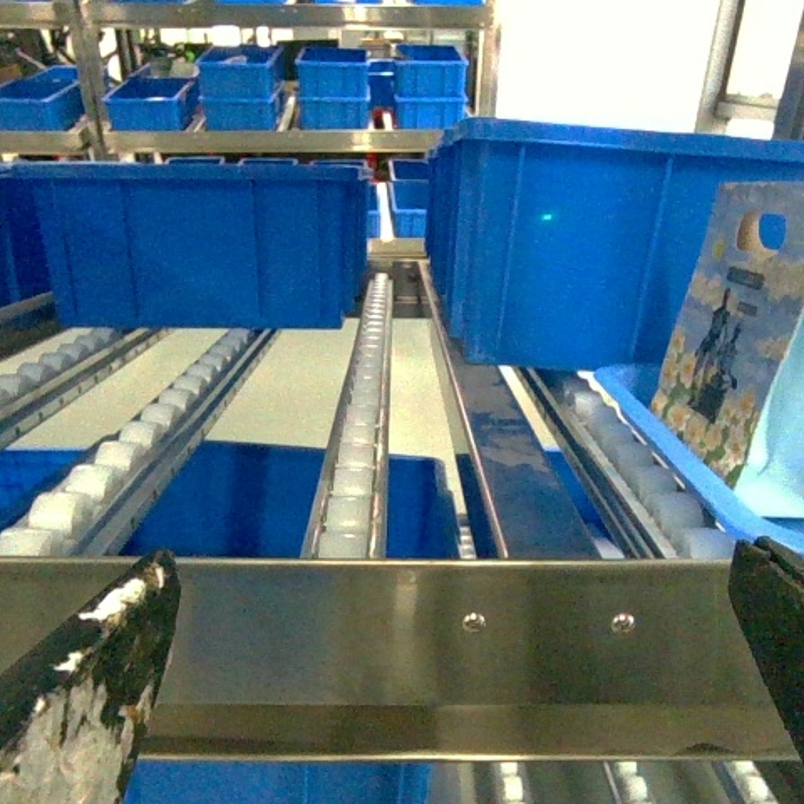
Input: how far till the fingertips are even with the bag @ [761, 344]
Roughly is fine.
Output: 0.22 metres
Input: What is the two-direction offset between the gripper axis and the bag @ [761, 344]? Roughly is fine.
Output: Right: 0.16 metres, then down: 0.07 metres
